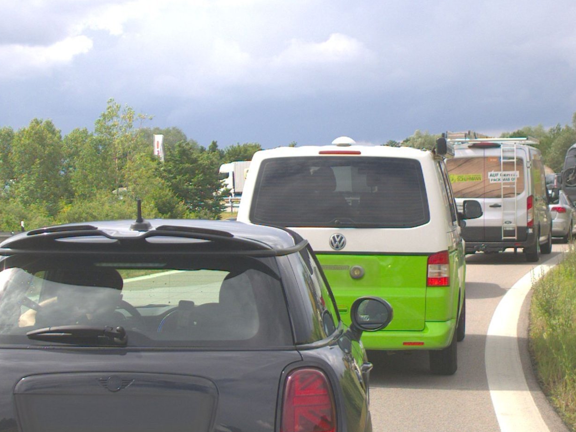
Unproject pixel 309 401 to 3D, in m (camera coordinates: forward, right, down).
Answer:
(5.28, 0.07, 0.61)

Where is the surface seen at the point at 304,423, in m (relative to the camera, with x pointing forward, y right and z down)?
(5.33, 0.05, 0.69)

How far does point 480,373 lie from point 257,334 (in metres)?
8.75

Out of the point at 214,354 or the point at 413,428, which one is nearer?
the point at 214,354

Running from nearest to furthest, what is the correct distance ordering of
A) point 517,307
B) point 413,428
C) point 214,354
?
point 214,354
point 413,428
point 517,307

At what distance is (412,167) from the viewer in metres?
12.7

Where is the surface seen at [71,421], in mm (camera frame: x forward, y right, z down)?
(5251, -713, 671)

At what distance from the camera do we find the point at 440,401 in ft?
39.1

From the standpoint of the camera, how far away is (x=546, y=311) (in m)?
19.9

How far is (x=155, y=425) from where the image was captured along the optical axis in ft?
17.2

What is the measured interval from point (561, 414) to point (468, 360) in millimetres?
1764

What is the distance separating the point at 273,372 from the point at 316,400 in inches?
7.8

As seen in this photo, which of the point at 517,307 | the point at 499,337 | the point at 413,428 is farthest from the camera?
the point at 517,307

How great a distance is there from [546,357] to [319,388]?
10.2 meters

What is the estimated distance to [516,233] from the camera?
32274 mm

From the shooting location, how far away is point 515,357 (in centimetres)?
1503

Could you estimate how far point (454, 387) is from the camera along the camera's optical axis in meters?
12.7

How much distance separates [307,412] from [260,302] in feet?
1.32

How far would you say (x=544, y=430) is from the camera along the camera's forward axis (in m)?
10.5

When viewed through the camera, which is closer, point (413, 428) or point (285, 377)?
point (285, 377)

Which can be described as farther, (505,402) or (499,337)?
(499,337)

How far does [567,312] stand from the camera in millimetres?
18772

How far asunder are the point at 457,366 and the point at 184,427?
8013mm
